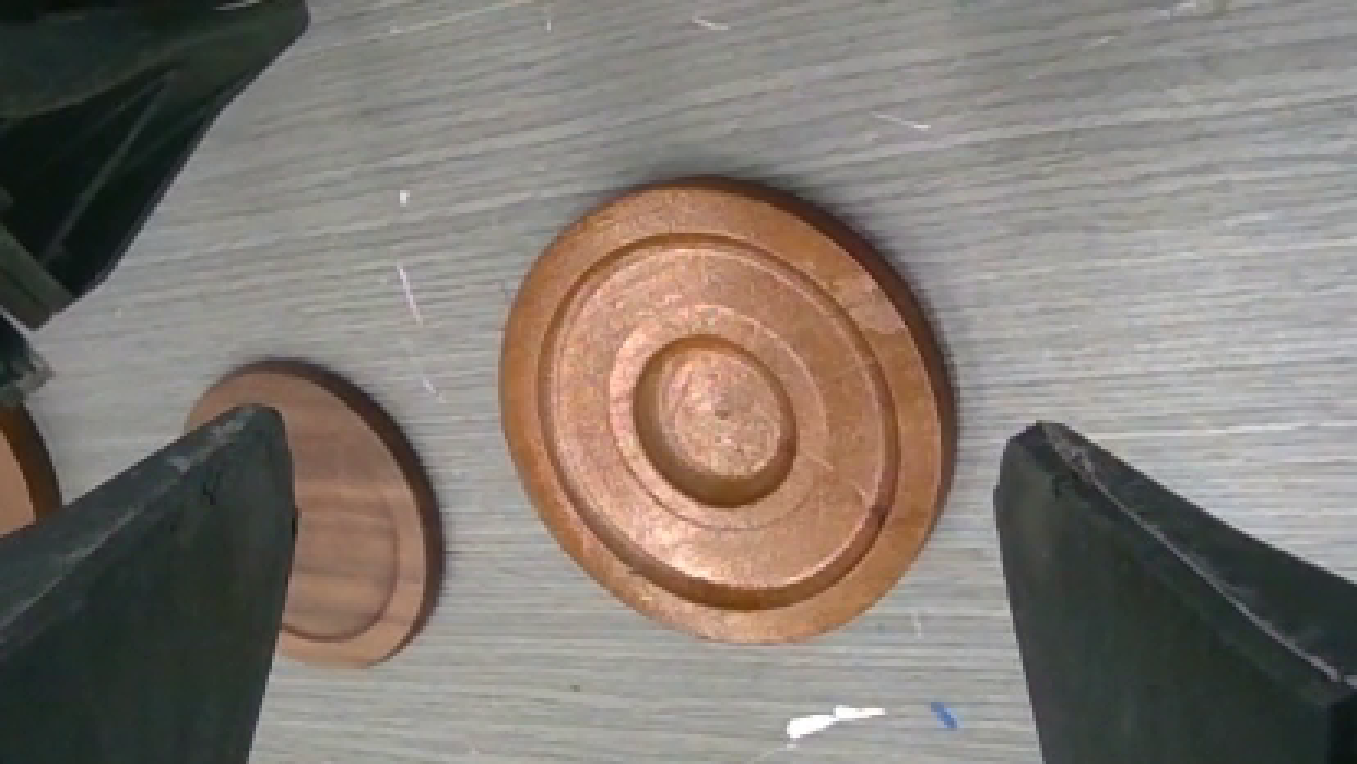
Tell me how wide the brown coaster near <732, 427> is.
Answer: 10.8 cm.
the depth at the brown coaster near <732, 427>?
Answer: 32.4 cm.
